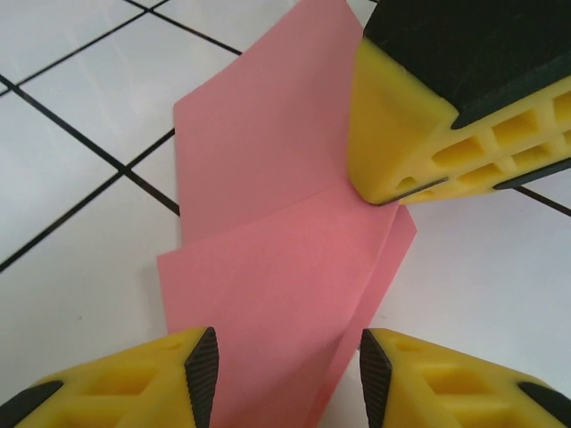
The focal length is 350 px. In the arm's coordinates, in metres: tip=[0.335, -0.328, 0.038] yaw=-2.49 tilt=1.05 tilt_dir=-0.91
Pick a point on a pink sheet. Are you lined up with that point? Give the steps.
Pink sheet: at (286, 263)
Where the gripper would land, going straight down: (289, 362)
Offset right in the image: about 0.000 m
Offset up in the image: about 0.034 m
Image right, in the arm's axes = (cos(yaw), sin(yaw)) = (cos(-2.49), sin(-2.49)) = (-0.795, -0.606)
Image up, in the arm's axes = (-sin(yaw), cos(yaw)) = (0.606, -0.795)
Move = offset right * image right + offset up * image up = 0.000 * (-0.795, -0.606) + 0.034 * (0.606, -0.795) = (0.021, -0.027) m
New position = tip + move = (0.335, -0.328) + (0.021, -0.027) = (0.356, -0.355) m
Length of the move = sqrt(0.021^2 + (-0.027)^2) = 0.034 m
Lined up (within 0.02 m)? 0.034 >= 0.02, so no
